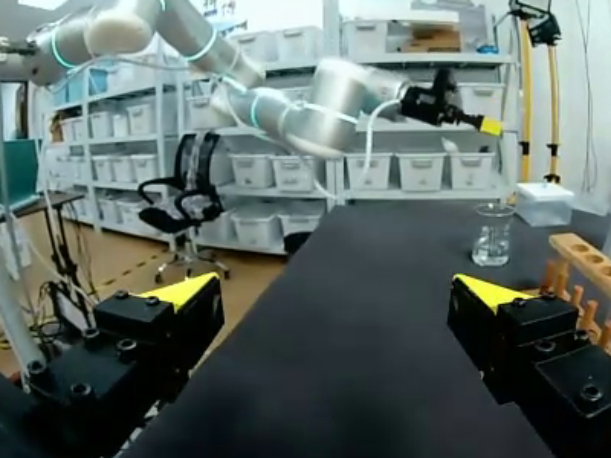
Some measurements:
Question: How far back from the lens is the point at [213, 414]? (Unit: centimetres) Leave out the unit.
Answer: 22.1

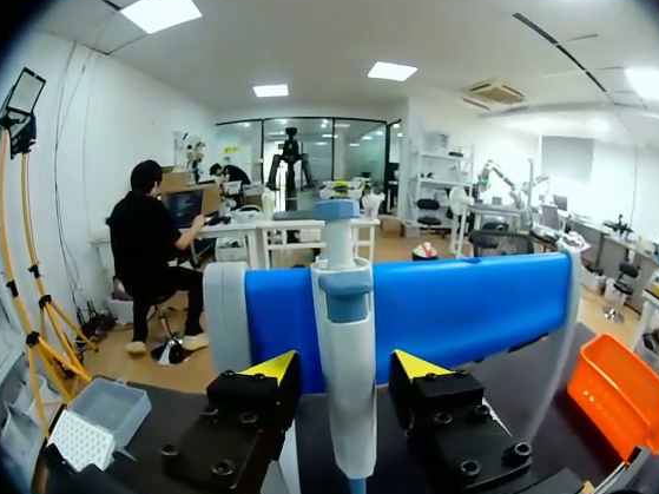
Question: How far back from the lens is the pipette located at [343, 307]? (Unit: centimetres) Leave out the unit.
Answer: 8.7

